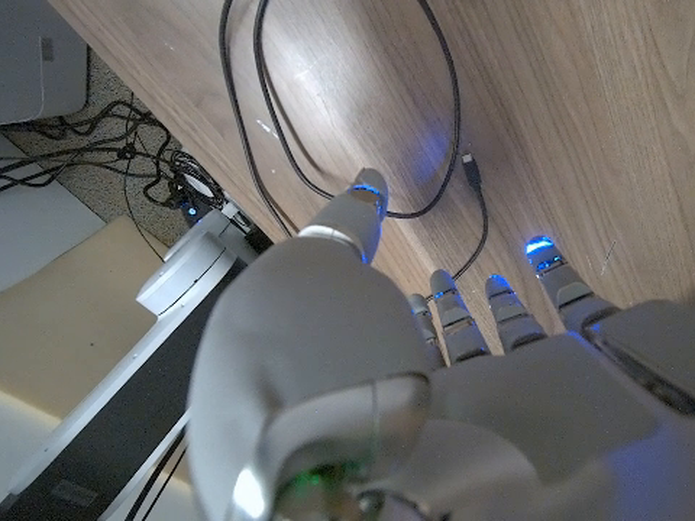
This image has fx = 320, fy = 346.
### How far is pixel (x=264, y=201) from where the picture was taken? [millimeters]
298 millimeters.

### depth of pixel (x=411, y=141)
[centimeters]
27 centimeters.

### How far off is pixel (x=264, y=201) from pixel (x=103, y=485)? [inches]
18 inches.

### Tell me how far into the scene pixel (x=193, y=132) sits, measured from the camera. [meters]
0.28 meters.

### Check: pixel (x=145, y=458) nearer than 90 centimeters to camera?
Yes.

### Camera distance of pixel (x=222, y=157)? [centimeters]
29 centimeters.

